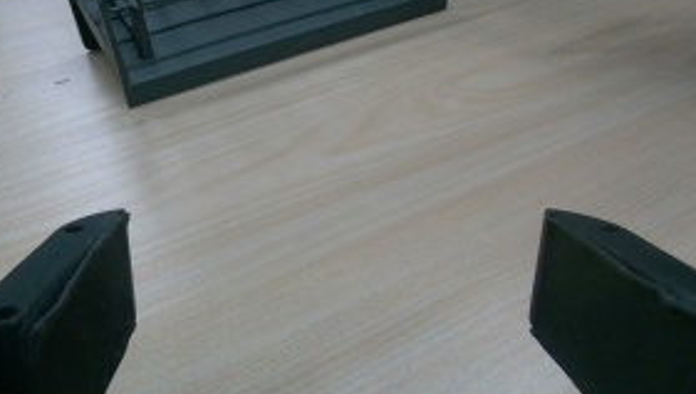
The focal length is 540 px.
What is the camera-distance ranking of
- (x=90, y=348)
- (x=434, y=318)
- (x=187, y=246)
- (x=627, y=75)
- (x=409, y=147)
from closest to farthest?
(x=90, y=348)
(x=434, y=318)
(x=187, y=246)
(x=409, y=147)
(x=627, y=75)

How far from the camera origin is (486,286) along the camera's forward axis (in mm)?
192

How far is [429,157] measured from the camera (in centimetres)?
25.4

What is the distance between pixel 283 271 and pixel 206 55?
0.163 meters

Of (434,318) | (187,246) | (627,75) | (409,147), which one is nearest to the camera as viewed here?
(434,318)

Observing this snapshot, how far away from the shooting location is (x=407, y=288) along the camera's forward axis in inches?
7.47

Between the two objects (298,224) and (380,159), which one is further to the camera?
(380,159)

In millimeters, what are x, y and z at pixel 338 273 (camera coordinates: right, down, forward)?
(-4, 28, 194)

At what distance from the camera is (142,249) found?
0.200 meters

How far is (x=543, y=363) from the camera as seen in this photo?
0.168 metres

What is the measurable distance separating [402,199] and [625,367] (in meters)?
0.150

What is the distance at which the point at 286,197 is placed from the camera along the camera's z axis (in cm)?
22.8

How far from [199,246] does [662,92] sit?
25.7 cm

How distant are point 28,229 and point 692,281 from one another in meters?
0.220

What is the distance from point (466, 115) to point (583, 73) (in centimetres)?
8.9

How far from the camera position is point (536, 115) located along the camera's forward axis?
11.20 inches

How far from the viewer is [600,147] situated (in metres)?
0.262

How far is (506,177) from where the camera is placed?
0.795 feet

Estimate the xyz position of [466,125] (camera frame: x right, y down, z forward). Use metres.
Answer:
(0.058, -0.036, 0.276)

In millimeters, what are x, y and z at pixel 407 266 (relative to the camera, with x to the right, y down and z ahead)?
(21, 25, 198)

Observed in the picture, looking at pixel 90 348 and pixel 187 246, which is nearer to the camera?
pixel 90 348

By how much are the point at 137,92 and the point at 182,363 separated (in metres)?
0.174

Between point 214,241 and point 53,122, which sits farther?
point 53,122
